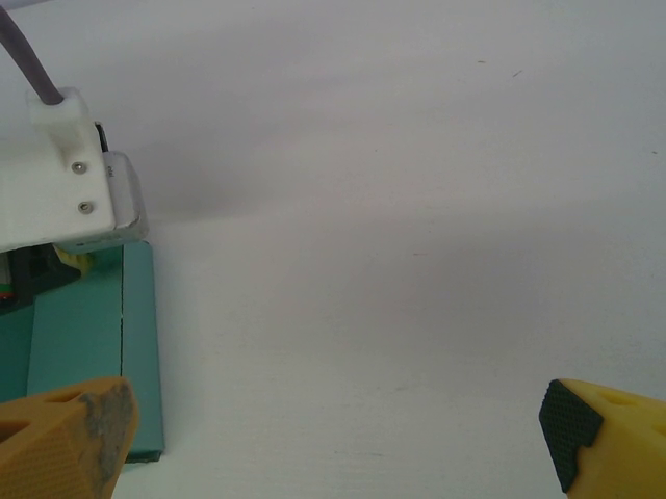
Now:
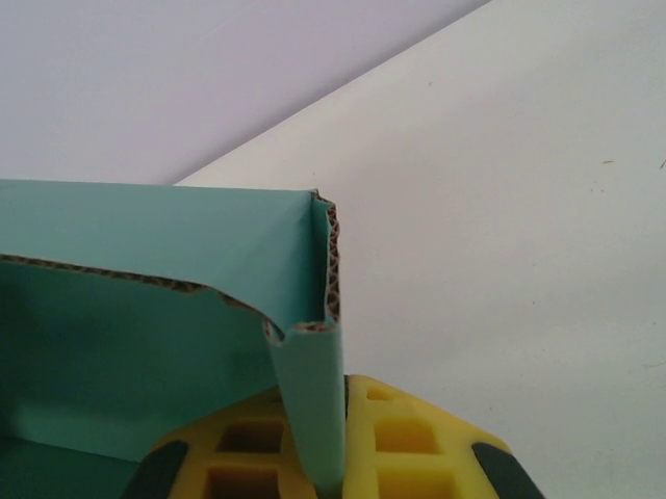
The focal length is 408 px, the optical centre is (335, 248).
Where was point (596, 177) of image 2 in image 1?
[471, 64]
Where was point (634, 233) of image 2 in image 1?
[472, 112]
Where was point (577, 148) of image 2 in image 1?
[470, 37]
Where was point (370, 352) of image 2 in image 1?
[240, 155]
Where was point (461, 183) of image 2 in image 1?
[370, 42]
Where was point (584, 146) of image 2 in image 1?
[476, 37]
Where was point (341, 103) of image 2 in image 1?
out of view
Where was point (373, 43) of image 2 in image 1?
out of view
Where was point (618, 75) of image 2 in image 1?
out of view
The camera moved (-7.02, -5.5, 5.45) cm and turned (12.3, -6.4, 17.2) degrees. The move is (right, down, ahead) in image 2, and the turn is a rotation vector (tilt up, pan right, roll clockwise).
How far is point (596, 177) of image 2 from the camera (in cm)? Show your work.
In image 1: (471, 64)
Lens distortion: small
Corrected for the turn = (471, 64) rotated by (-12.3, 6.4, -17.2) degrees = (464, 120)
Parallax in x = 464 − 596 = -132 px
Pixels from centre = 464 − 335 = 129 px
Depth = (focal length × move right − pixels from centre × move ahead) / parallax = (408 × (-7.02) − 129 × 5.45) / (-132) = (-2864.16 − 703.05) / (-132) = -3567.21 / (-132) = 27.0 cm
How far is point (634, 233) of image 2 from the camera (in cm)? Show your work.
In image 1: (472, 112)
Lens distortion: small
Corrected for the turn = (472, 112) rotated by (-12.3, 6.4, -17.2) degrees = (481, 160)
Parallax in x = 481 − 634 = -153 px
Pixels from centre = 481 − 335 = 146 px
Depth = (focal length × move right − pixels from centre × move ahead) / parallax = (408 × (-7.02) − 146 × 5.45) / (-153) = (-2864.16 − 795.7) / (-153) = -3659.86 / (-153) = 23.9 cm
